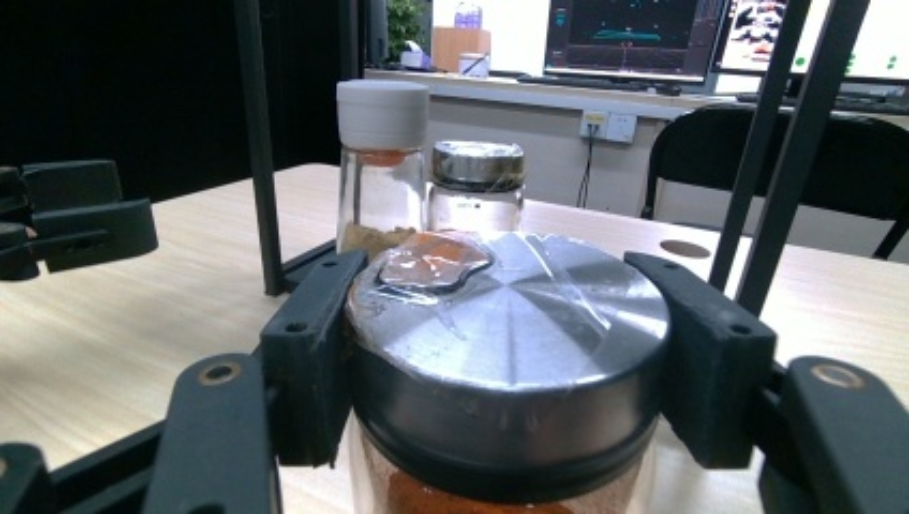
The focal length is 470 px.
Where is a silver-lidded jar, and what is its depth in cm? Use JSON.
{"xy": [479, 168], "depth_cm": 22.5}
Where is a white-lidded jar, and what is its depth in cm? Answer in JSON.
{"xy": [382, 106], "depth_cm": 25.8}
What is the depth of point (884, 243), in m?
0.92
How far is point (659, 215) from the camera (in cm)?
157.4
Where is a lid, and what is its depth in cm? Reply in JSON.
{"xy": [509, 322], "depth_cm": 7.6}
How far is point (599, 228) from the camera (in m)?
0.57
